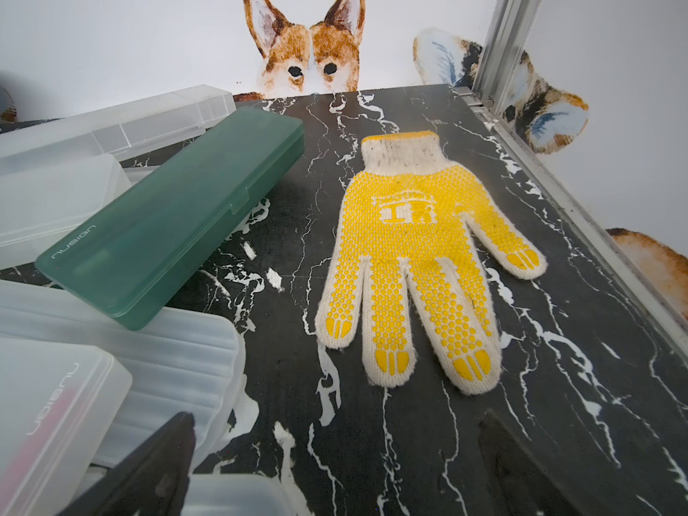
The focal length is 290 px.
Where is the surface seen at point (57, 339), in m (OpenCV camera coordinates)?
(-0.171, 0.045, 0.167)

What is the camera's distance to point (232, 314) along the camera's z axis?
0.620 feet

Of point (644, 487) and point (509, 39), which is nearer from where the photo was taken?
point (644, 487)

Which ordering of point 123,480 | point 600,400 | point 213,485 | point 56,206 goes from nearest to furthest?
point 123,480, point 213,485, point 600,400, point 56,206

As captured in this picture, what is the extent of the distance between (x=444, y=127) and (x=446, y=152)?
0.05 metres

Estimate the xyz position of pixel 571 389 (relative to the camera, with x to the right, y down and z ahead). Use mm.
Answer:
(125, 68, 162)

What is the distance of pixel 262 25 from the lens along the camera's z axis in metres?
0.36

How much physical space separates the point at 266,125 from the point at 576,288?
0.855 ft

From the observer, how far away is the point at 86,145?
245mm

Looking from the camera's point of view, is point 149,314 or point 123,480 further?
point 149,314

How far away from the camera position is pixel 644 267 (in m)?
0.26

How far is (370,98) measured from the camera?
380 millimetres

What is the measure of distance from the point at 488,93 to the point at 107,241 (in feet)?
1.59

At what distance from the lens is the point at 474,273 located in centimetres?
19.6

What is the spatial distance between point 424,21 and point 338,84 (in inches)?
5.15

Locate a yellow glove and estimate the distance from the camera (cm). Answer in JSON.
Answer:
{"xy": [415, 263], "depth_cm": 20.6}

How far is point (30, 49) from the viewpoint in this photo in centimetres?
34.2

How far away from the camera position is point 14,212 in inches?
7.32
